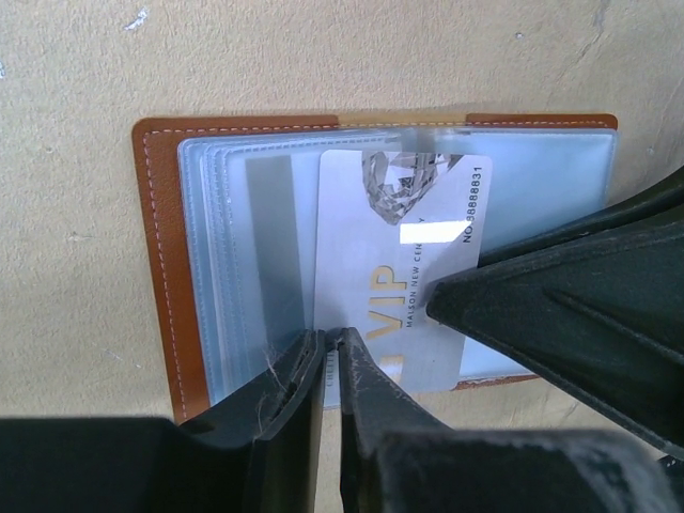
Camera-to-point at (x=220, y=315) range (cm)? Number only.

14.3

Based on this photo, what's the distance between the point at (x=289, y=48) and the point at (x=584, y=56) (cm)? Number only.

10.6

what is distance of the point at (x=463, y=417) to the camera
Answer in cm. Number only.

19.6

